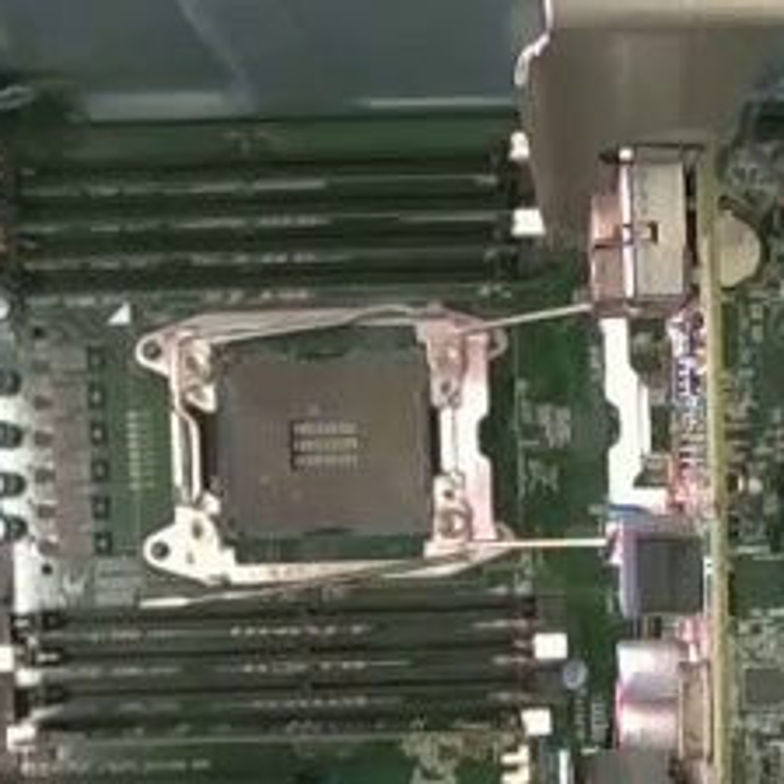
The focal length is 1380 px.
1. To grasp the CPU socket at column 327, row 421, what opening width is needed in cm?
9 centimeters
